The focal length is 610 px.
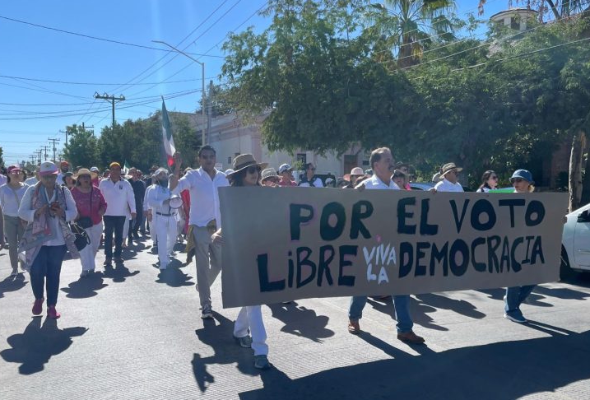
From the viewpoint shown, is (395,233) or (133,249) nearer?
(395,233)

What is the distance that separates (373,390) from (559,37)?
1460 centimetres

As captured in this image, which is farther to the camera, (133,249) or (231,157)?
(231,157)

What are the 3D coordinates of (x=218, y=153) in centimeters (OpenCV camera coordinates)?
(-557, -339, 4440)

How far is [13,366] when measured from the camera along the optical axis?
530 centimetres

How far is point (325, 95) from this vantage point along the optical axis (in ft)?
60.9

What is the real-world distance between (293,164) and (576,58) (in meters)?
14.9

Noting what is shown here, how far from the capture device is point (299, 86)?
19.0 meters

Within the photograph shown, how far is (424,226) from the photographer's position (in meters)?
5.98

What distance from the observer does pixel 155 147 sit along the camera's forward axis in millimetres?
50417

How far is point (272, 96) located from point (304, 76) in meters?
1.49

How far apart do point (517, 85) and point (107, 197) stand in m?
11.2

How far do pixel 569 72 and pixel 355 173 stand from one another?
811 cm

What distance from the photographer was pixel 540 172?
29133 millimetres

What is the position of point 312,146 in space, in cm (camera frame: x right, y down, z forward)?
(56, -176, 1990)

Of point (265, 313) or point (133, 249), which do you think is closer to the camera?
point (265, 313)

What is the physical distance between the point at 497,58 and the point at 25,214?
14.5 m

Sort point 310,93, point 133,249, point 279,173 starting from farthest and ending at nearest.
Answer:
1. point 310,93
2. point 133,249
3. point 279,173

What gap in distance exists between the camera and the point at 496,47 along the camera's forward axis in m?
19.8

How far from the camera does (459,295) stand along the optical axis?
27.3 feet

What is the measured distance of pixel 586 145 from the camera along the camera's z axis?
61.0 feet

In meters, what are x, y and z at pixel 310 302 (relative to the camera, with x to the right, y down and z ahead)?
(0.20, 1.33, 7.86)

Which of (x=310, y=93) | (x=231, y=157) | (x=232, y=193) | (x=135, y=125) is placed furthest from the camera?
(x=135, y=125)
